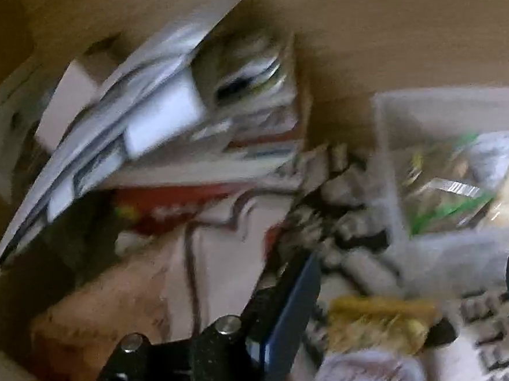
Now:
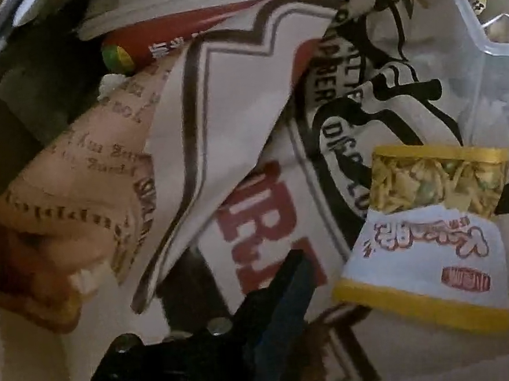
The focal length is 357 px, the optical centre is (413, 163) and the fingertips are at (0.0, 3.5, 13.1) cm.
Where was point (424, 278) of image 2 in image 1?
out of view
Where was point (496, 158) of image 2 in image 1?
[423, 310]
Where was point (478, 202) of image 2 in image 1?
[407, 344]
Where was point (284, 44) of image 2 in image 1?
[255, 231]
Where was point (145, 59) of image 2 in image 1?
[150, 217]
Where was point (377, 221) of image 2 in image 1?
[332, 360]
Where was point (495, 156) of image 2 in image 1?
[422, 308]
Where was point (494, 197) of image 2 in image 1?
[420, 339]
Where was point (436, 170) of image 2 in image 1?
[375, 322]
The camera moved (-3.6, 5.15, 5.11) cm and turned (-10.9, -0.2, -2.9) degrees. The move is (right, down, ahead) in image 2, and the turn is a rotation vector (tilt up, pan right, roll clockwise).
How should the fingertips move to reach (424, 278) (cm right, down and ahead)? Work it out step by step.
Same point in image 1: out of view, so can't triangulate
Estimated depth ≈ 12.6 cm
Right of the camera = (x - centre x) · depth / focal length = (424 - 413) · 12.6 / 357 = 0.4 cm
Down from the camera = (y - centre y) · depth / focal length = (278 - 163) · 12.6 / 357 = 4.1 cm
From the fingertips = (right, down, depth) - fingertips = (0.4, 4.1, 12.6) - (0.0, 3.5, 13.1) = (0.4, 0.6, -0.5) cm
Between the fingers? yes
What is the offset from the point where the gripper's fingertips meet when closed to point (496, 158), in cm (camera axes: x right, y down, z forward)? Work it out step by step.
Same point in image 1: (423, 310)
Lens distortion: small
With the camera's turn undone = (423, 310) rotated by (10.9, 0.2, 2.9) degrees = (418, 236)
Parallax in x = 418 - 496 = -78 px
Pixels from centre = 418 - 413 = 5 px
Depth = (focal length · move right - pixels from centre · move ahead) / parallax = (357 · (-3.6) - 5 · 5.11) / (-78) = (-1285.2 - 25.55) / (-78) = -1310.75 / (-78) = 16.8 cm
Right of the camera = (x - centre x) · depth / focal length = (496 - 413) · 16.8 / 357 = 3.9 cm
Down from the camera = (y - centre y) · depth / focal length = (158 - 163) · 16.8 / 357 = -0.2 cm
From the fingertips = (right, down, depth) - fingertips = (3.9, -0.2, 16.8) - (0.0, 3.5, 13.1) = (3.9, -3.7, 3.7) cm
Between the fingers? no
